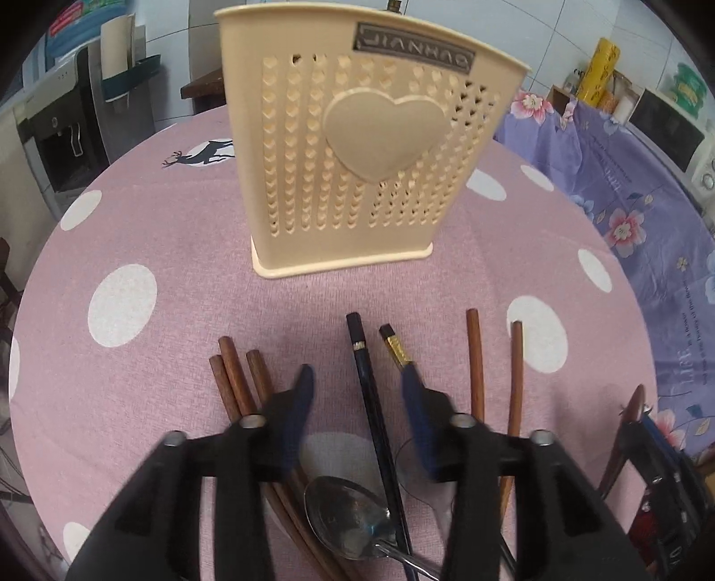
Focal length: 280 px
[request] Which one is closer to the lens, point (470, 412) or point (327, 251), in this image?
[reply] point (470, 412)
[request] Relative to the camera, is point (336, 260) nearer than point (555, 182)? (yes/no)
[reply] Yes.
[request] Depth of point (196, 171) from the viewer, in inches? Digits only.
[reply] 8.9
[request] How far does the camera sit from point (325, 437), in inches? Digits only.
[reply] 5.0
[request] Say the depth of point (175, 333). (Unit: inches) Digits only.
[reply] 5.5
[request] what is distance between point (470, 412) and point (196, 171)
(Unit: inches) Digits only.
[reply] 12.6
